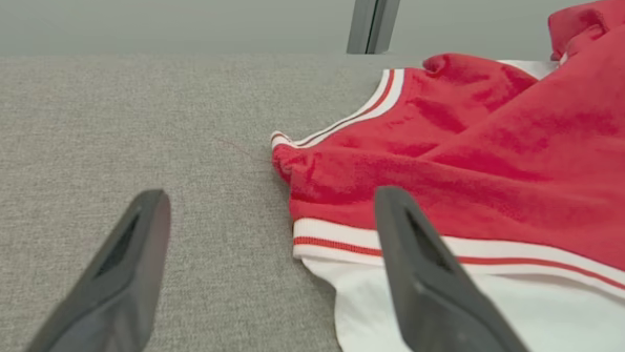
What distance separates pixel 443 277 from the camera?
79 mm

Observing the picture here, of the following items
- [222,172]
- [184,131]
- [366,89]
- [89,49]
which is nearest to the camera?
[222,172]

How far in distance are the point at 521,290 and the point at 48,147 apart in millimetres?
226

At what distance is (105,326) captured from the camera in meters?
0.074

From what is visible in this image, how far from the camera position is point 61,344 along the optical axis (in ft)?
0.226

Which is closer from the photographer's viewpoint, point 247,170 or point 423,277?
point 423,277

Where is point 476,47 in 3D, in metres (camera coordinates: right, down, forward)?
(0.241, -0.188, 0.769)

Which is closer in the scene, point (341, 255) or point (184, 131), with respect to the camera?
point (341, 255)

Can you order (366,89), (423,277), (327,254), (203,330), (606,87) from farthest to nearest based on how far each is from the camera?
(366,89)
(606,87)
(327,254)
(203,330)
(423,277)

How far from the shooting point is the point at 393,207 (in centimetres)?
9.6

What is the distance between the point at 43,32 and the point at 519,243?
59.8 centimetres

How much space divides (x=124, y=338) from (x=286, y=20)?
0.633m

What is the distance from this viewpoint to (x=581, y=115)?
0.291 m

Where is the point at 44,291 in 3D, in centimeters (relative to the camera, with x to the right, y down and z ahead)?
(-9.6, 4.2, 18.1)

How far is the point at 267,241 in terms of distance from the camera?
0.701 feet

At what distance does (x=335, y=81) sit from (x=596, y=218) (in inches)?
7.17

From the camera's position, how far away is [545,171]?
27.0 cm

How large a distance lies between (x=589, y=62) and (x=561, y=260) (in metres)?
0.150

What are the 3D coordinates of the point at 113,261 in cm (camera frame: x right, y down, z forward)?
(-3.3, 1.5, 8.5)

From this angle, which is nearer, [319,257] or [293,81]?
[319,257]

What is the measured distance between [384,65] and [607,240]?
214 mm

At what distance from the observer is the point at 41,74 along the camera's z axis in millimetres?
323

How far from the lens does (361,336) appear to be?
0.591ft
